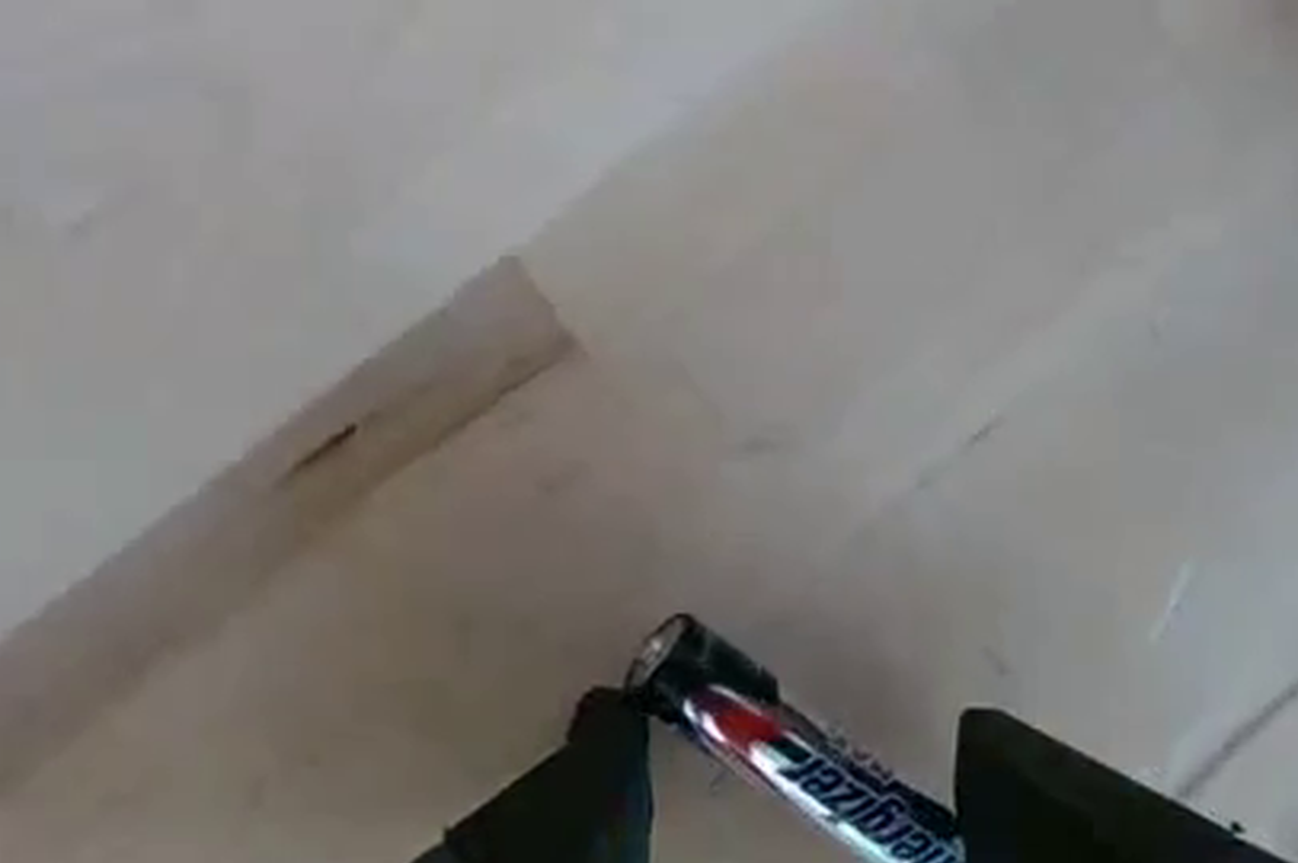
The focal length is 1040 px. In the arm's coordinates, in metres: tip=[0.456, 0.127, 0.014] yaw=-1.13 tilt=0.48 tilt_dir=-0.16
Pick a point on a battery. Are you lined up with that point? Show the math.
Battery: pixel (807, 768)
Going straight down, the gripper lands at: (812, 763)
Error right in the image ~ -0.004 m
Error up in the image ~ 0.001 m
Image right, in the arm's axes = (cos(yaw), sin(yaw)) = (cos(-1.13), sin(-1.13)) = (0.427, -0.904)
Image up, in the arm's axes = (-sin(yaw), cos(yaw)) = (0.904, 0.427)
Move = error right * image right + error up * image up = -0.004 * (0.427, -0.904) + 0.001 * (0.904, 0.427) = (-0.001, 0.004) m
Goal = tip + move = (0.456, 0.127) + (-0.001, 0.004) = (0.455, 0.131) m
Distance to move = sqrt((-0.001)**2 + 0.004**2) = 0.004 m
Lined up (within 0.02 m)? 0.004 < 0.02, so yes
